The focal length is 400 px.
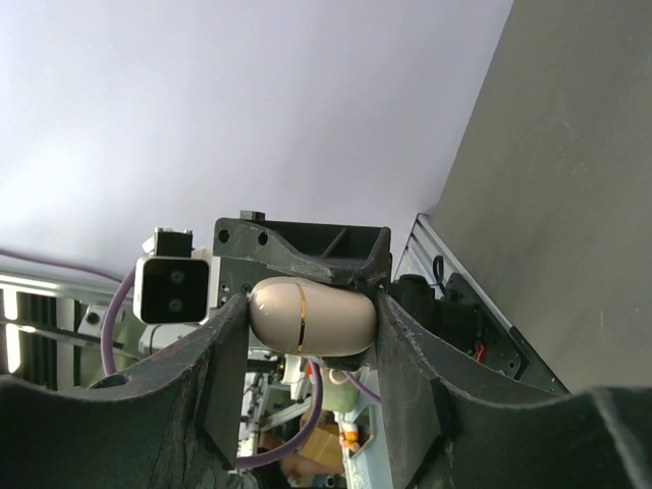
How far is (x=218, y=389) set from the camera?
8.9 cm

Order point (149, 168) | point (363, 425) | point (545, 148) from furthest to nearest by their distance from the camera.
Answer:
point (363, 425) > point (149, 168) > point (545, 148)

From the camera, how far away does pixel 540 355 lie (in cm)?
41.1

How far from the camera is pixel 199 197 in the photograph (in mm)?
726

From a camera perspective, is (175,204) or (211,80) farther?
(175,204)

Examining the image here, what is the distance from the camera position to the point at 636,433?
31mm

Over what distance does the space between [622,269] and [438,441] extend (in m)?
0.356

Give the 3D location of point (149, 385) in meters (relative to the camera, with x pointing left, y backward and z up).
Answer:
(0.031, -0.069, -0.024)

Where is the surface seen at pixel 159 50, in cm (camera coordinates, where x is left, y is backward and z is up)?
(25.9, -61.6, 30.7)

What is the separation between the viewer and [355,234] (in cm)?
21.0

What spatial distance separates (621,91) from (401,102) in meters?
0.362

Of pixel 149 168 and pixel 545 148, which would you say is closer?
pixel 545 148

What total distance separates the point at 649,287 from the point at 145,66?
70.0cm

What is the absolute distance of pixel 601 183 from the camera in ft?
1.224

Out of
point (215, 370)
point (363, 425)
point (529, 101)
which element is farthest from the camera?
point (363, 425)

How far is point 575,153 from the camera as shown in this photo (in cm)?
41.3

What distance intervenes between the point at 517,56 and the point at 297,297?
0.573 m

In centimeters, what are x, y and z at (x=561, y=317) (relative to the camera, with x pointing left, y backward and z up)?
(-23.3, -39.1, -6.9)

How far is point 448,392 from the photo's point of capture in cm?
6.6

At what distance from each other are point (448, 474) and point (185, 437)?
0.150 feet

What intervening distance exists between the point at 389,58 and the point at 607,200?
42.2 cm

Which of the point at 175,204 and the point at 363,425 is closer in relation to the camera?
the point at 175,204

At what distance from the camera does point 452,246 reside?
2.086 feet
